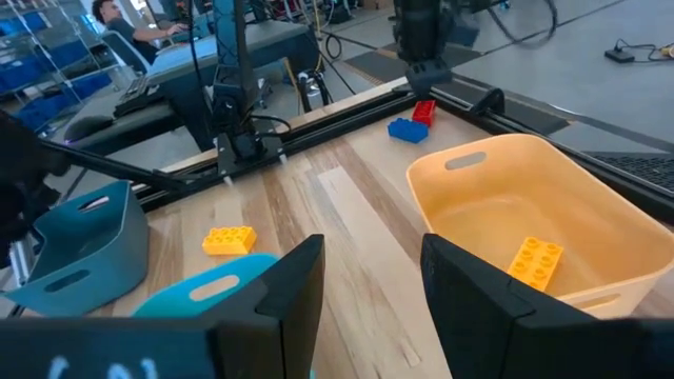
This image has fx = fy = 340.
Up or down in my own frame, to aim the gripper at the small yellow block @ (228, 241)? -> down
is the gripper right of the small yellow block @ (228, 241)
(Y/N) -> Y
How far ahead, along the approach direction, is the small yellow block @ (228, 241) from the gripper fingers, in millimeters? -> 297 millimeters
